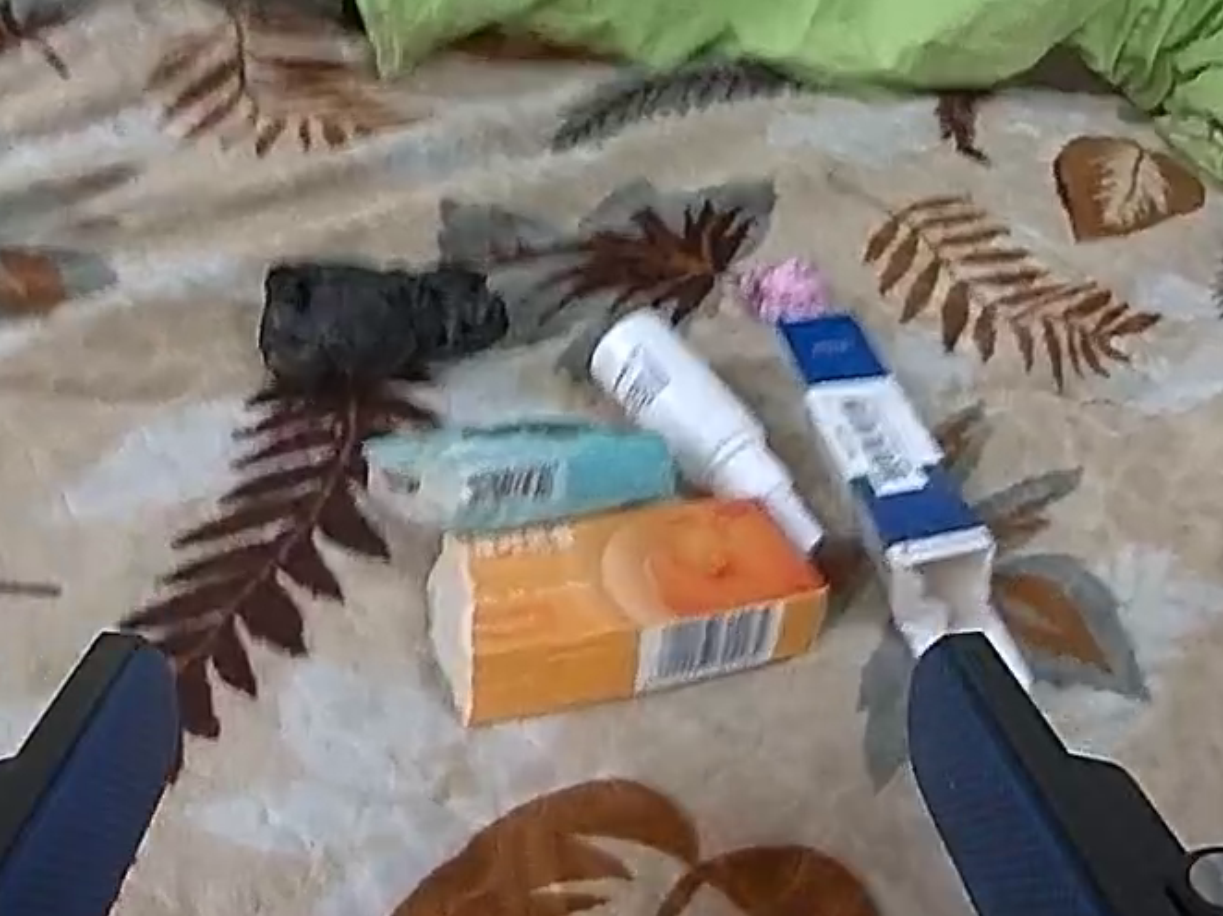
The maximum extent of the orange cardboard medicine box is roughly 10.9 centimeters.
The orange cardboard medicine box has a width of 5.1 centimeters.
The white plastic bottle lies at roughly 36.9 centimeters from the camera.
